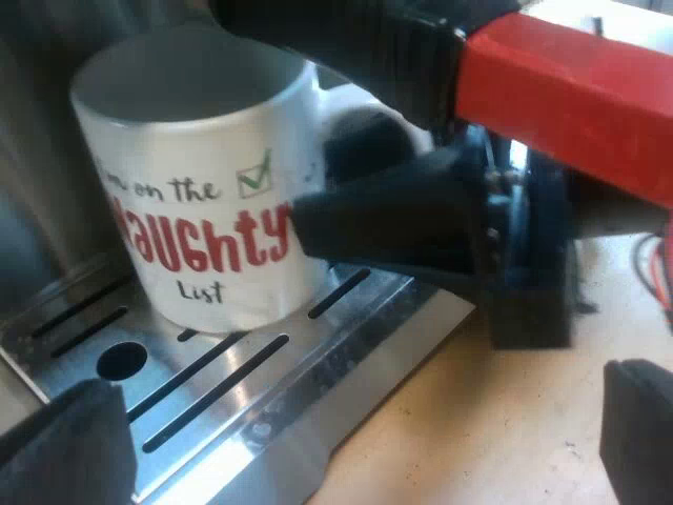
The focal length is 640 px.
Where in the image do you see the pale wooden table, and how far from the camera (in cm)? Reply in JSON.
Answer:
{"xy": [493, 421], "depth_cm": 28.7}

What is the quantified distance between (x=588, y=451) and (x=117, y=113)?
0.746 feet

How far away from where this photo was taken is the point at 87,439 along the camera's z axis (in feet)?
0.341

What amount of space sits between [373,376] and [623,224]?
126 millimetres

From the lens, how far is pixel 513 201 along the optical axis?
17.9 centimetres

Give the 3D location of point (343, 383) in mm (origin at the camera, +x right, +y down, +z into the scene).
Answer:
(-1, 45, 248)

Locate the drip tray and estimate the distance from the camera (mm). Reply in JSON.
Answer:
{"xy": [347, 357], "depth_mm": 252}

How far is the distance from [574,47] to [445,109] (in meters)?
0.026

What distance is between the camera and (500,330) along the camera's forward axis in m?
0.179

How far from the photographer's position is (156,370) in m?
0.246

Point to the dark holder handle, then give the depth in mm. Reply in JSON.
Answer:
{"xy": [368, 42], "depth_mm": 135}

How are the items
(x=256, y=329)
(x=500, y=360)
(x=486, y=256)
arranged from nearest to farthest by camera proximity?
(x=486, y=256)
(x=256, y=329)
(x=500, y=360)

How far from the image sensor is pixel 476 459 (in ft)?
0.898

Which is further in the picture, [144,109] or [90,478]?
[144,109]

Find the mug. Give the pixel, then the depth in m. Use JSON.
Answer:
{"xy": [199, 179], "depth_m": 0.206}

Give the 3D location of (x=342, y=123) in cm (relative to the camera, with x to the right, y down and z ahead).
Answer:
(-0.1, -5.3, 23.3)

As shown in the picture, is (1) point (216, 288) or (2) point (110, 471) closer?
(2) point (110, 471)

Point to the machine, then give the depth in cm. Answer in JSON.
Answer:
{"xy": [25, 137], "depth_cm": 23.5}

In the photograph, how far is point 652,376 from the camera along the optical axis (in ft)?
0.343

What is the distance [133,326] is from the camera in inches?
10.25

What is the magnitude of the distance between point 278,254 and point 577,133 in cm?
14.4

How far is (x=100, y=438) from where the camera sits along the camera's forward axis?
10.9 centimetres
